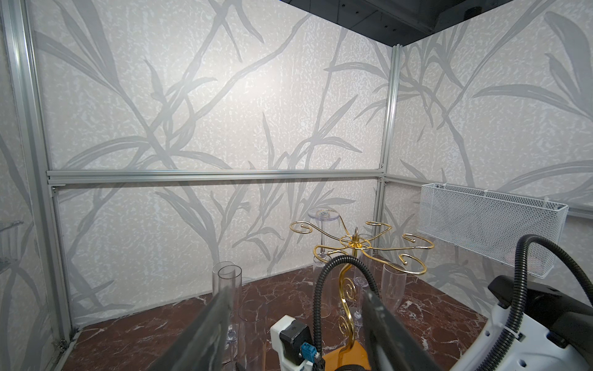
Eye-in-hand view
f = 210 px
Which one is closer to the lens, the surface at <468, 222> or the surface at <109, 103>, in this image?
the surface at <109, 103>
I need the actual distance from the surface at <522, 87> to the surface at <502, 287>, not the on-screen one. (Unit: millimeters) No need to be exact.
around 721 millimetres
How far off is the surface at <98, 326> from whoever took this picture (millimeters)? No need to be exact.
around 566 millimetres
